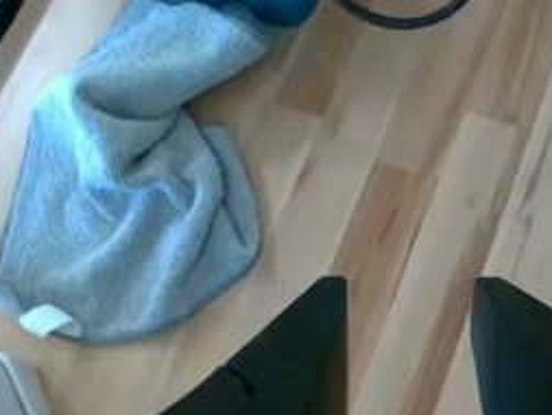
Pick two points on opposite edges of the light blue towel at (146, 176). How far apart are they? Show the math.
Real span: about 22.6 cm
Edge pixels: (102, 341), (193, 4)
Apparent span = sqrt((193 - 102)^2 + (341 - 4)^2) = 349 px
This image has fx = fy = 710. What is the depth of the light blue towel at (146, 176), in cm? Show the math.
Depth = focal length * real span / apparent span = 710 * 22.6 / 349 = 46.0 cm
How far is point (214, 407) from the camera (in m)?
0.07
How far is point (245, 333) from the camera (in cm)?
42.9
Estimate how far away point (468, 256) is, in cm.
41.9
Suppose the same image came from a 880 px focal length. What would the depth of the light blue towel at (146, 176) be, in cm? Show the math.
Depth = focal length * real span / apparent span = 880 * 22.6 / 349 = 57.0 cm
